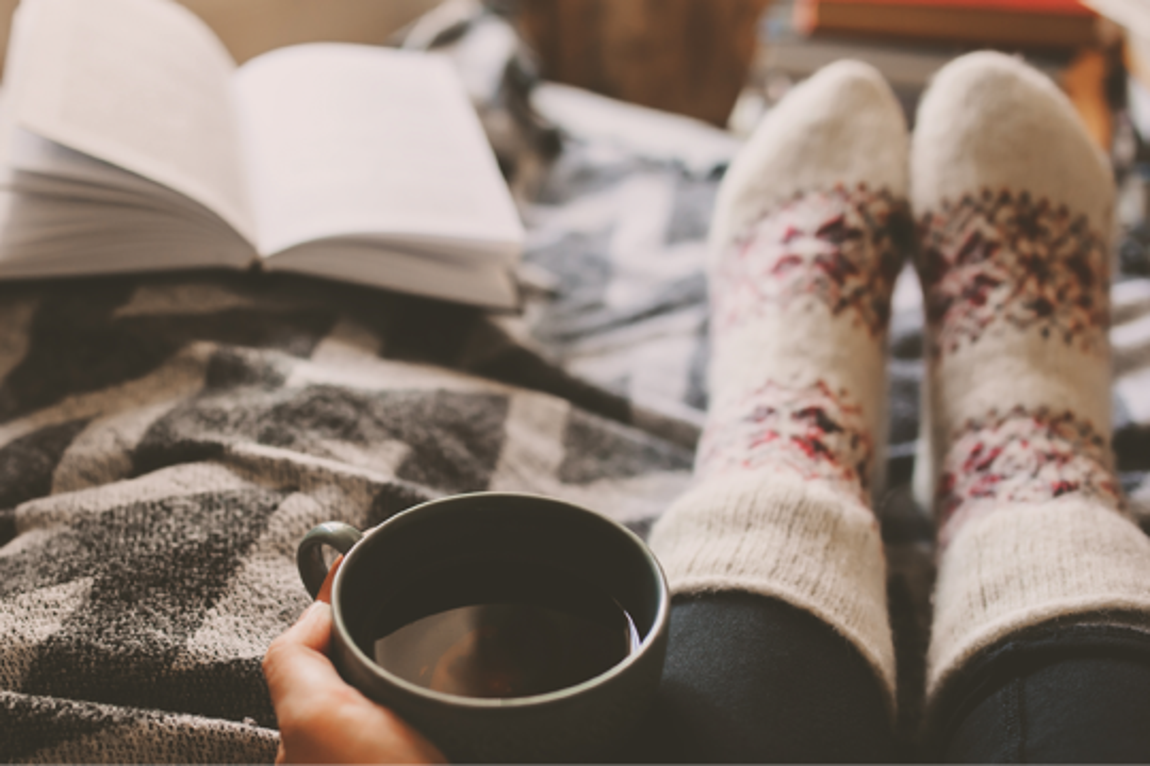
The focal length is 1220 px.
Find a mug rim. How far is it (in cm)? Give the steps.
Location: (535, 696)
Edge pixels: (335, 624), (667, 607)
Size in pixels = √((667 − 335)² + (624 − 607)²) = 332 px
Real size ≈ 9.2 cm
Distance from the camera = focal length × real size / size in pixels = 1220 × 9.2 / 332 = 33.8 cm
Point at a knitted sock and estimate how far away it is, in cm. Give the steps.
Location: (801, 364)
Edge pixels: (780, 594), (831, 67)
Size in pixels = √((831 − 780)² + (594 − 67)²) = 529 px
Real size ≈ 27.8 cm
Distance from the camera = focal length × real size / size in pixels = 1220 × 27.8 / 529 = 64.1 cm
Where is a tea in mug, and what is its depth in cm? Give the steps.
Location: (501, 630)
Edge pixels: (373, 635), (635, 630)
Size in pixels = √((635 − 373)² + (635 − 630)²) = 262 px
Real size ≈ 7.9 cm
Distance from the camera = focal length × real size / size in pixels = 1220 × 7.9 / 262 = 36.8 cm
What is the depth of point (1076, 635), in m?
0.436
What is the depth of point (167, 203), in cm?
59.2
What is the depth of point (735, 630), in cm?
44.1
